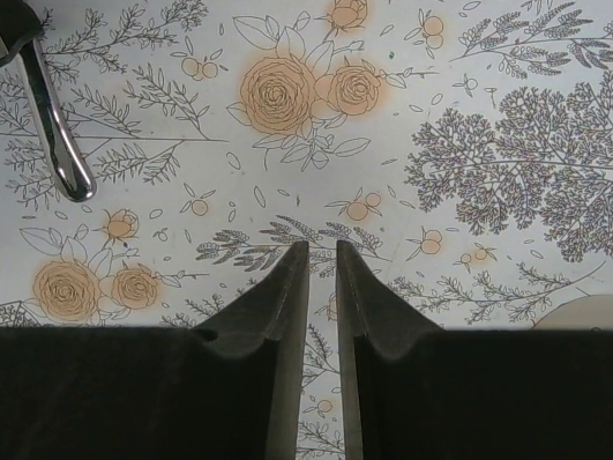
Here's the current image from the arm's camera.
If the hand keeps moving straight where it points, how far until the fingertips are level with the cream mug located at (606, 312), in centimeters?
3.5 centimeters.
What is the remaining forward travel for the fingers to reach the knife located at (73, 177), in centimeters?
8.7 centimeters.
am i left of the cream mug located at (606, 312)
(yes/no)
Yes.
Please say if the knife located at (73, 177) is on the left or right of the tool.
Left.
